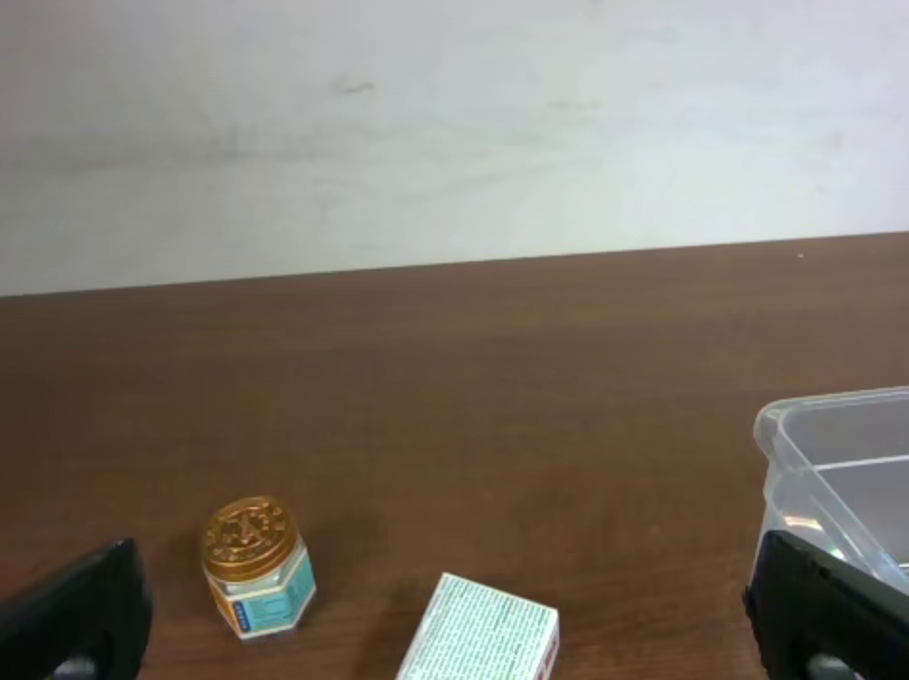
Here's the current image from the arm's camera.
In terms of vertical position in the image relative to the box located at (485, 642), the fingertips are further up.
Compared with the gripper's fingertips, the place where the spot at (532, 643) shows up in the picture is lower.
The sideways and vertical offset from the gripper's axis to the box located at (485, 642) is 11 mm to the right and 132 mm down.
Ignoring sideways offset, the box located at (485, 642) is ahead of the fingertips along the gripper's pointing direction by 92 mm.
